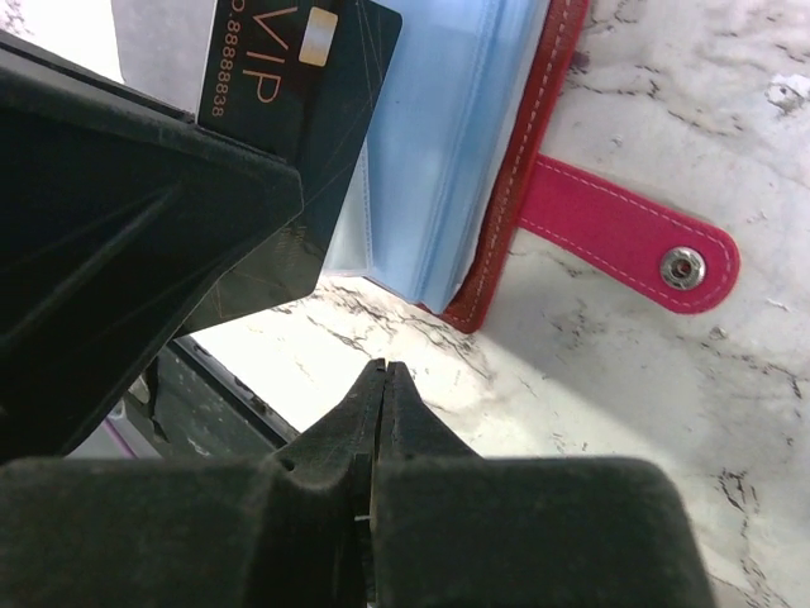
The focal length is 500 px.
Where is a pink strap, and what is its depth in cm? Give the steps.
Pixel: (620, 231)
Opposite edges: (525, 197), (733, 285)
Size in the image = √((733 − 525)² + (285 − 197)²) = 226 px
Actual size ≈ 5.6 cm
Depth = focal length × actual size ÷ size in the image = 500 × 5.6 ÷ 226 = 12.4 cm
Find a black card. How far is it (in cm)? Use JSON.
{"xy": [305, 110], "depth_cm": 11.6}
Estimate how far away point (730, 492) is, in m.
0.138
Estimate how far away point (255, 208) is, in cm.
10.8
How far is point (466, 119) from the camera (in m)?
0.134
